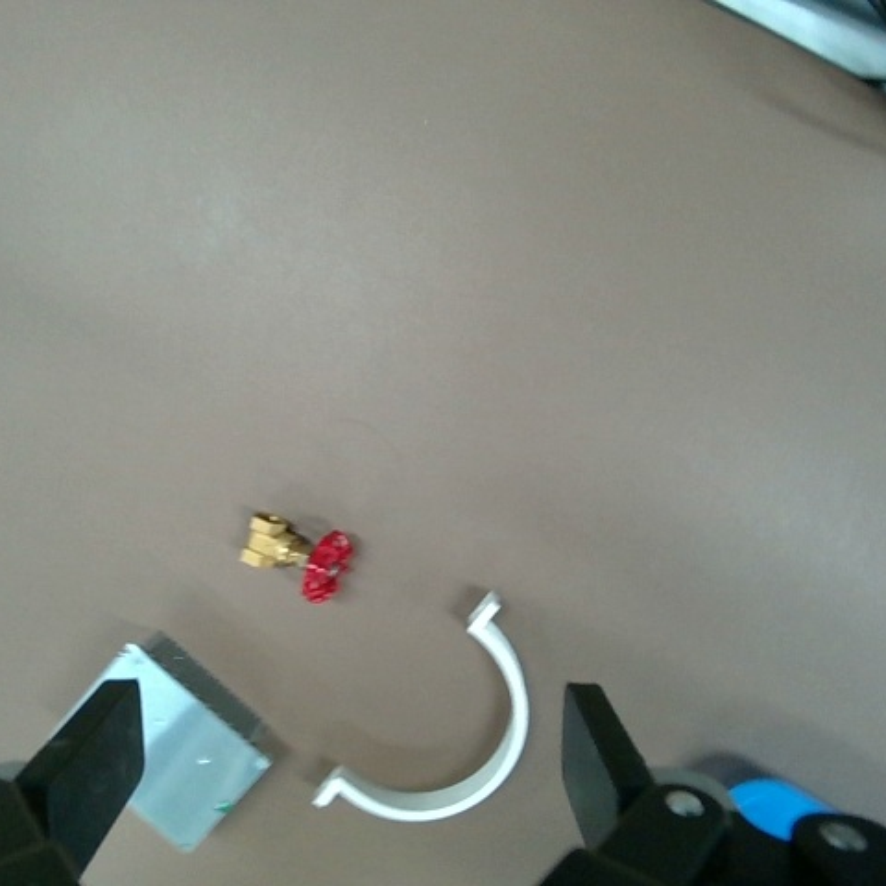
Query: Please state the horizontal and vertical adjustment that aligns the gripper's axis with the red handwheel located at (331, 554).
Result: 3.4 cm to the left, 3.4 cm down
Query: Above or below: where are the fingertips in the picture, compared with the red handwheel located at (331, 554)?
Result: Below
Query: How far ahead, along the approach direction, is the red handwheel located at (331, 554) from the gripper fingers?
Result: About 31.1 cm
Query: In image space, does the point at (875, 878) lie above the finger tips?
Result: No
